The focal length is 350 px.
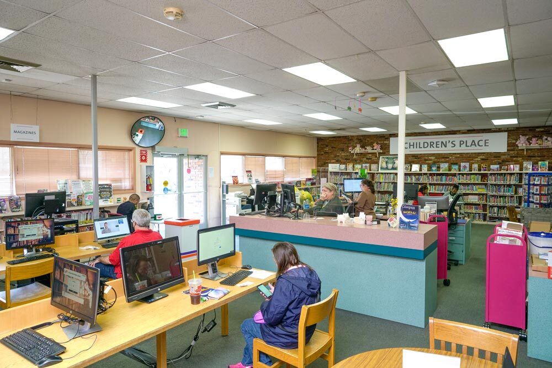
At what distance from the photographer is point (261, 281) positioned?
3.20m

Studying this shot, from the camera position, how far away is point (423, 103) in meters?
6.57

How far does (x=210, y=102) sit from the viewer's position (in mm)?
6535

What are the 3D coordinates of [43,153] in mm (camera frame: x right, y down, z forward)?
(-4093, -545, 6137)

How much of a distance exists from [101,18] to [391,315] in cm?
413

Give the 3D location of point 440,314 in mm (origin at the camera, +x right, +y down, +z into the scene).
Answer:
(1960, 1550, 4141)

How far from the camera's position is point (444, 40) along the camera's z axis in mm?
3383

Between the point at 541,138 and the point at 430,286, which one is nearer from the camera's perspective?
the point at 430,286

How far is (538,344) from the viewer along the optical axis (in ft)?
10.2

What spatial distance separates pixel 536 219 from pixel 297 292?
7.35 meters

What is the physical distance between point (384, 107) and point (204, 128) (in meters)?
4.55

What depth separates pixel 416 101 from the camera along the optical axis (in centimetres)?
636

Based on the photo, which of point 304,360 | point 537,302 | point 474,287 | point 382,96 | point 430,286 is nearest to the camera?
point 304,360

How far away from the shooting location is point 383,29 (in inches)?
124

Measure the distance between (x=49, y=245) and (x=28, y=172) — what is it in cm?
198

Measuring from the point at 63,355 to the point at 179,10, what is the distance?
8.09 ft

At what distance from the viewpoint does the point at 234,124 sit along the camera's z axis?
385 inches

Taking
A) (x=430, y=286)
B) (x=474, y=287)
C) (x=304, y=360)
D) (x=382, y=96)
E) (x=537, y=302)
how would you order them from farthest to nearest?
(x=382, y=96)
(x=474, y=287)
(x=430, y=286)
(x=537, y=302)
(x=304, y=360)

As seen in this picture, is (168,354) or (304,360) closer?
(304,360)

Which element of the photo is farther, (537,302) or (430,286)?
(430,286)

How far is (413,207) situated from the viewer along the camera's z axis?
3.88m

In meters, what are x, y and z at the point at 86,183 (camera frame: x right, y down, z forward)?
(-3.59, -0.01, 6.59)

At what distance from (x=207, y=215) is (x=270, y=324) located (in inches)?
279
